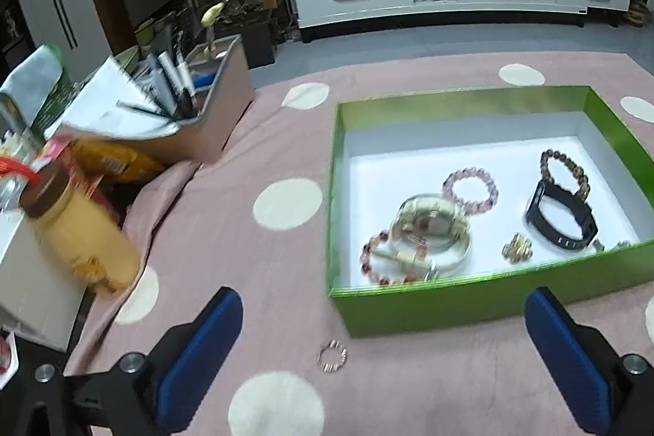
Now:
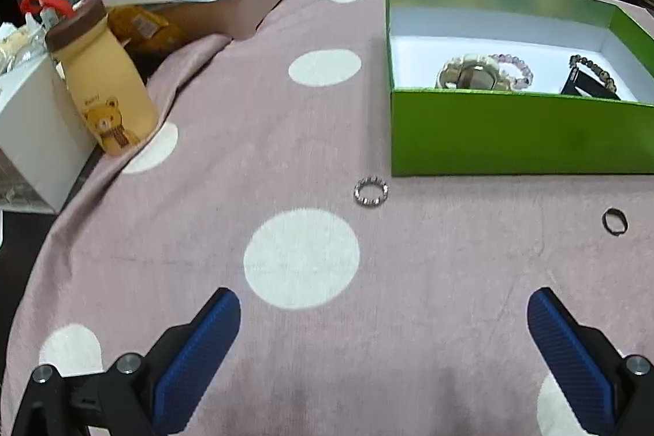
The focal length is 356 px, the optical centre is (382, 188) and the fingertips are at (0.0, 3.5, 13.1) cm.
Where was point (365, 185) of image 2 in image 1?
[325, 351]
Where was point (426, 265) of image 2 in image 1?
[383, 424]
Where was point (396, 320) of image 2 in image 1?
out of view
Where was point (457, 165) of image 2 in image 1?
[410, 327]
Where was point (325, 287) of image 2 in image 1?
out of view
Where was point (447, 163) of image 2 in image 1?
[400, 327]
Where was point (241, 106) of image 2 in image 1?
[212, 255]
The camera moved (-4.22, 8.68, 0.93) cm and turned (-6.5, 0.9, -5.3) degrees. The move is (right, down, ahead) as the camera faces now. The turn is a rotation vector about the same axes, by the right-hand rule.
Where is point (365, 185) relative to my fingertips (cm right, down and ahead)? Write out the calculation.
Same point in image 1: (325, 351)
Lens distortion: too large to triangulate
Depth ~ 24.0 cm
Right of the camera = (x - centre x) * depth / focal length = (365 - 382) * 24.0 / 356 = -1.1 cm
Down from the camera = (y - centre y) * depth / focal length = (185 - 188) * 24.0 / 356 = -0.2 cm
From the fingertips = (right, down, depth) - fingertips = (-1.1, -0.2, 24.0) - (0.0, 3.5, 13.1) = (-1.1, -3.7, 10.9) cm
Is that point where the fingertips would close? no
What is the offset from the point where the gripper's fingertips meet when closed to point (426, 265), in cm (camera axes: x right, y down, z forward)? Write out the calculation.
Same point in image 1: (383, 424)
Lens distortion: too large to triangulate
Depth ~ 20.3 cm
Right of the camera = (x - centre x) * depth / focal length = (426 - 382) * 20.3 / 356 = 2.5 cm
Down from the camera = (y - centre y) * depth / focal length = (265 - 188) * 20.3 / 356 = 4.4 cm
From the fingertips = (right, down, depth) - fingertips = (2.5, 4.4, 20.3) - (0.0, 3.5, 13.1) = (2.5, 0.9, 7.2) cm
Is that point where the fingertips would close? no
